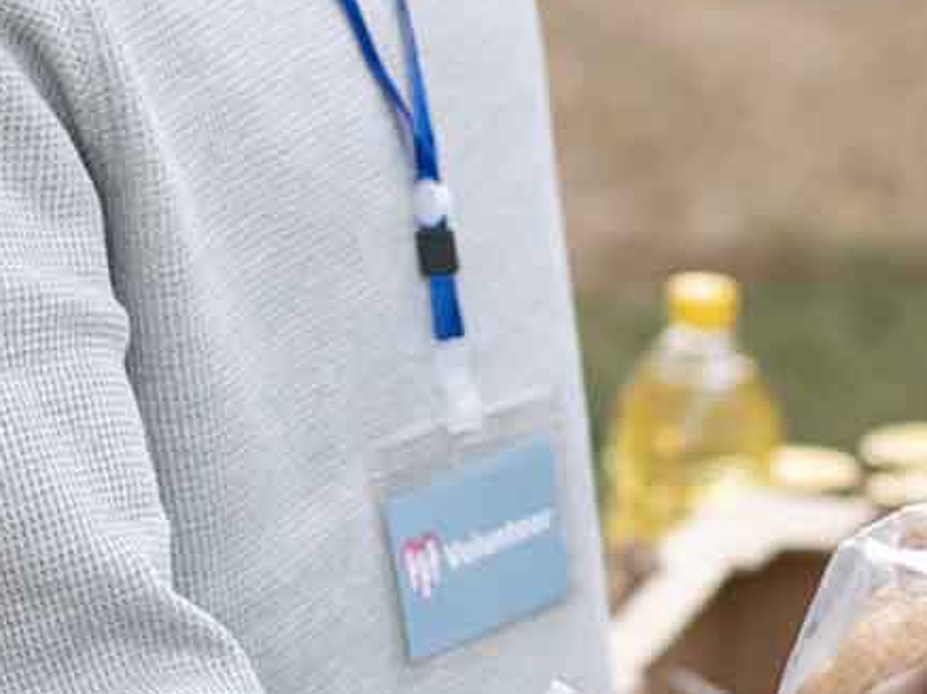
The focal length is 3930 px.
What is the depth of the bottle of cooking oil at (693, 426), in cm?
331.1
